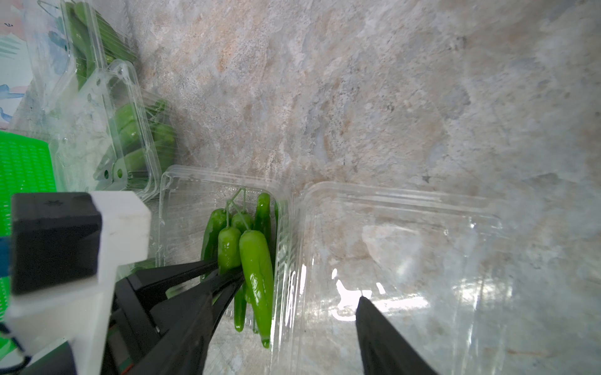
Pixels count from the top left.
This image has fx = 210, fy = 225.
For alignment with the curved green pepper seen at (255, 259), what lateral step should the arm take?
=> 27 mm to the left.
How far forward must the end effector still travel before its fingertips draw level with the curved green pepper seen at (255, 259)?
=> 68 mm.
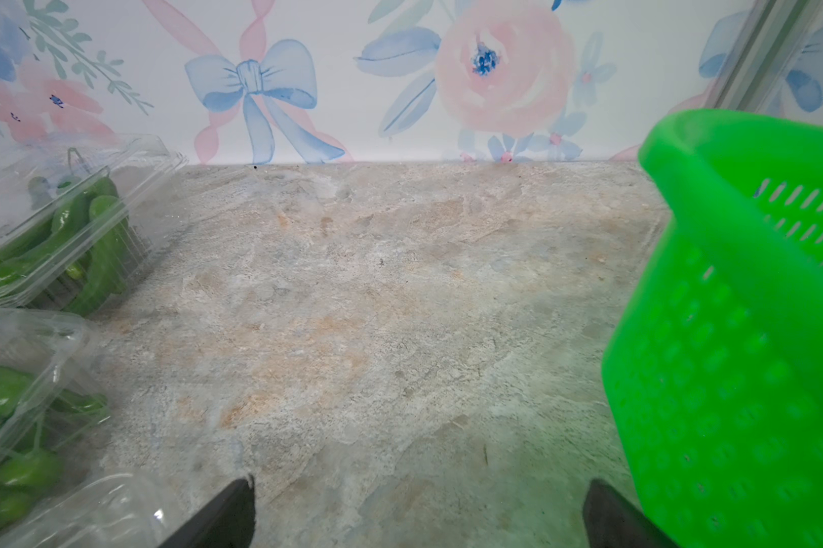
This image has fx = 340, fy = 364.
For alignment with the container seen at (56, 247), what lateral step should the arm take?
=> 231 mm to the left.
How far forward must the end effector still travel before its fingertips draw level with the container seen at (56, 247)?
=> 140 mm.
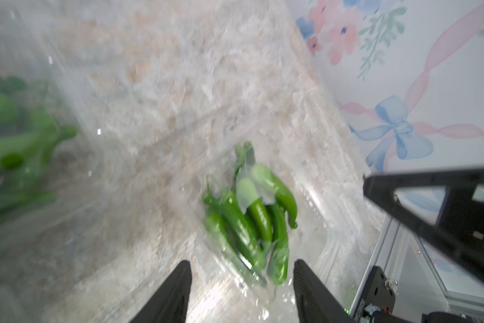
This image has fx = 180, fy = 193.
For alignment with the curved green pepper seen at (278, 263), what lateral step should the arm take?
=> 37 mm to the right.
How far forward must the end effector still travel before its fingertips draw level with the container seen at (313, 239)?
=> 134 mm.
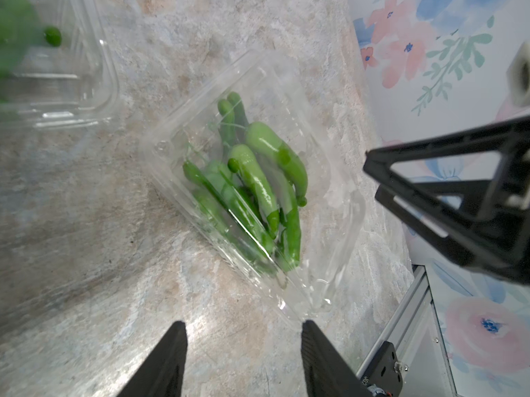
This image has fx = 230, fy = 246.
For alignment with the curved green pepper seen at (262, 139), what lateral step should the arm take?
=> 14 mm to the right.
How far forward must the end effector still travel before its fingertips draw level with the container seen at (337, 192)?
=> 221 mm.
